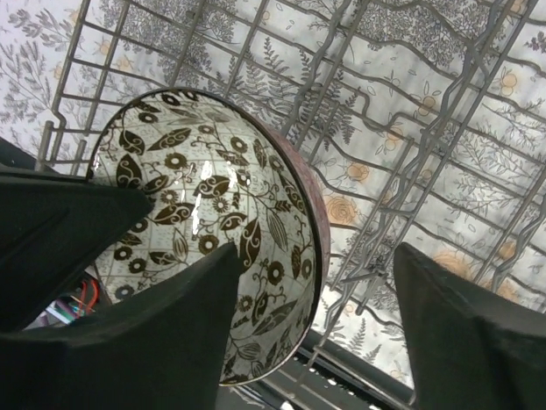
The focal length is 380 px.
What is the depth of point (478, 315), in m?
0.076
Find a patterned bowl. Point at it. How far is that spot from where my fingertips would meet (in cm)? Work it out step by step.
Where the fingertips would meet: pixel (315, 250), depth ≈ 14.9 cm
Patterned bowl: pixel (222, 175), depth ≈ 18.5 cm
Ahead = object depth - fingertip depth = 18.5 - 14.9 = 3.6 cm
Right of the fingertips ≈ -4.6 cm
Down from the fingertips ≈ -3.2 cm
Total distance = √(ahead² + right² + down²) = √(3.6² + (-4.6)² + (-3.2)²) = 6.7 cm
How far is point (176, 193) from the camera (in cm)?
18.8
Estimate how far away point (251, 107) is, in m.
0.350
